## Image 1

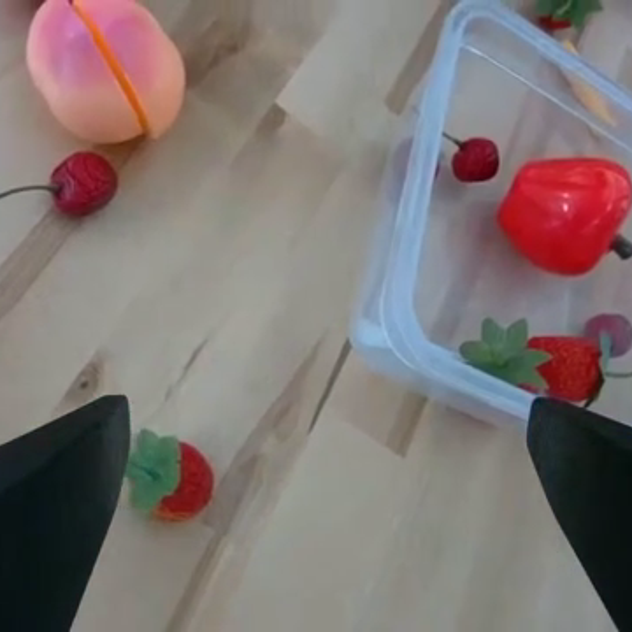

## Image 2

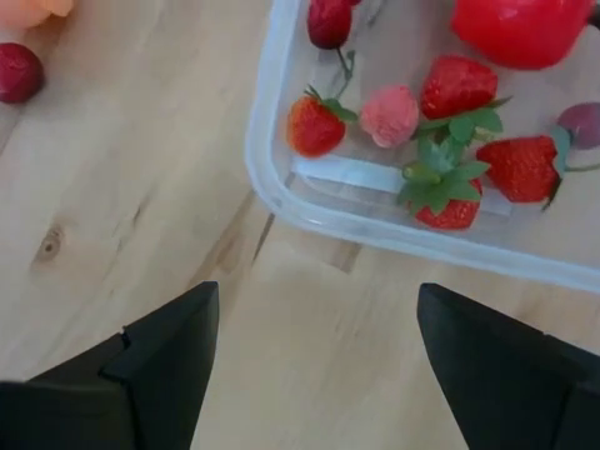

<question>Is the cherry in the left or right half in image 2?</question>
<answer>Left.</answer>
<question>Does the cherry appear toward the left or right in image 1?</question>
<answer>Right.</answer>
